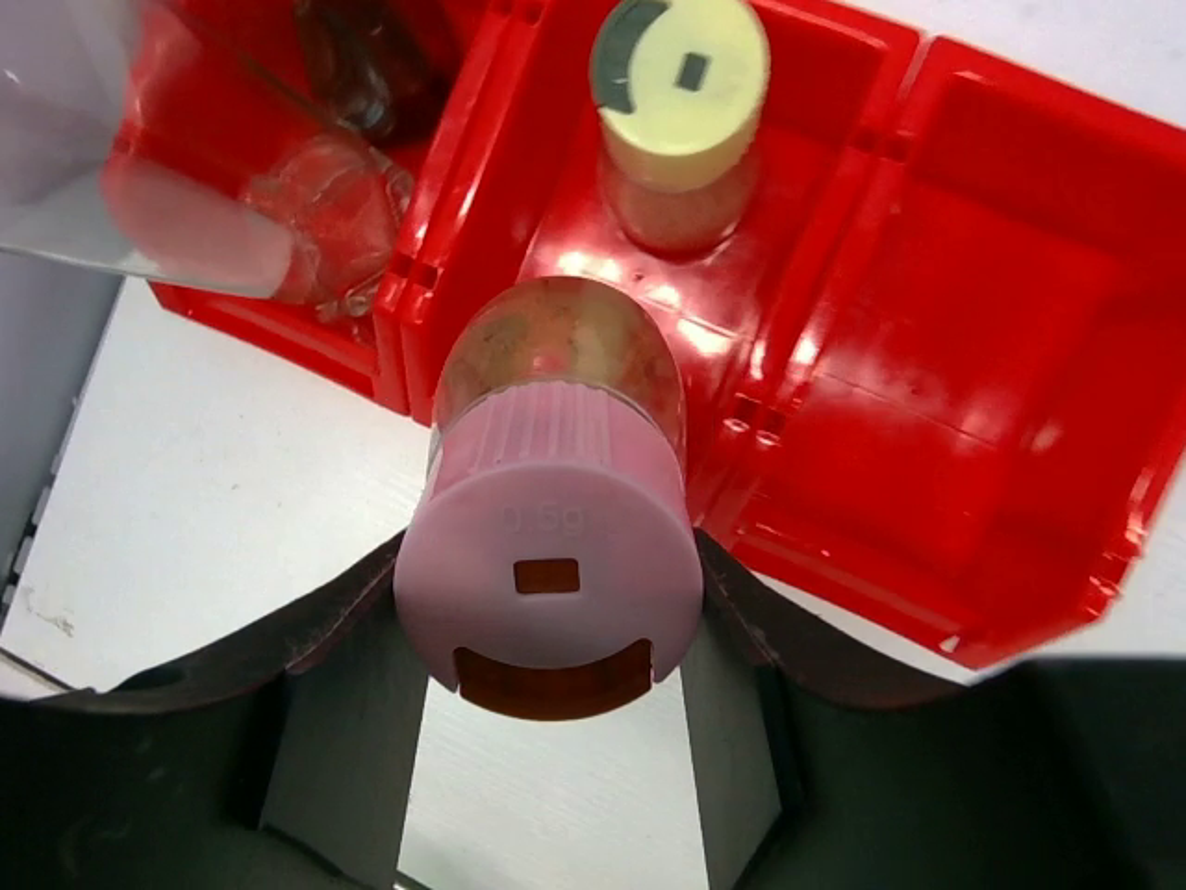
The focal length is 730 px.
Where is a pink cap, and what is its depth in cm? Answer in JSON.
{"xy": [549, 557], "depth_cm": 10.2}
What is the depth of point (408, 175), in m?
0.291
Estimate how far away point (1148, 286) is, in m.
0.248
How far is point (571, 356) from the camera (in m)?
0.129
